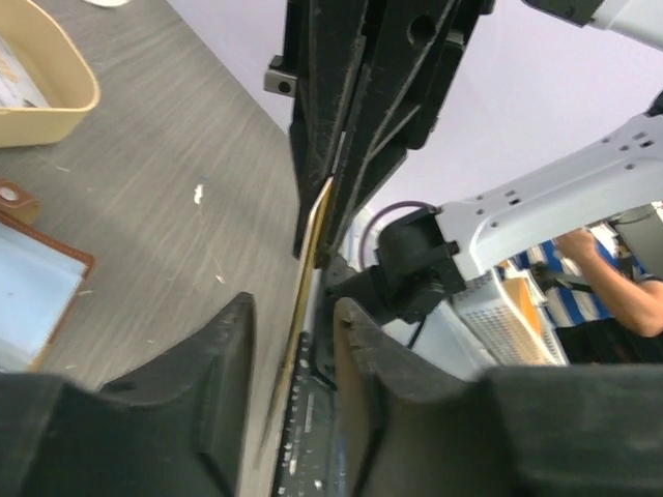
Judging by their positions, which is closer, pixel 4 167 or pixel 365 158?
pixel 365 158

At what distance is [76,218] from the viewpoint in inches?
11.14

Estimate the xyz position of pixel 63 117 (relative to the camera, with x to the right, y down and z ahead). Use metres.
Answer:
(-0.168, -0.082, 0.268)

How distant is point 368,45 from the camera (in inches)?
5.78

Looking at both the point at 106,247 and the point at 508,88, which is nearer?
the point at 106,247

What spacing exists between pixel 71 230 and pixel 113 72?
0.20 meters

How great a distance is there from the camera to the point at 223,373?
9.9 centimetres

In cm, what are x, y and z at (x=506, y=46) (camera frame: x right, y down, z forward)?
(23.0, -26.8, 60.8)

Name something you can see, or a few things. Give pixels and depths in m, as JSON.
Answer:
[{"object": "oval tan tray", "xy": [16, 124], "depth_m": 0.244}]

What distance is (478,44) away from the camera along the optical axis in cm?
60.7

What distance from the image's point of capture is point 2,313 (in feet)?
0.68

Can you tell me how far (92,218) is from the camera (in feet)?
0.97

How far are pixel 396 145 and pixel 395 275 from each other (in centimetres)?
23.9

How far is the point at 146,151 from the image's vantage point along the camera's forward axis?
0.38 metres

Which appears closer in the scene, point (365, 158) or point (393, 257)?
point (365, 158)

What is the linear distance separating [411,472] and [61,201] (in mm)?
295

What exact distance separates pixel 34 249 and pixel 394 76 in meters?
0.21

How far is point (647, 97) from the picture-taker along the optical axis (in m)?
0.64
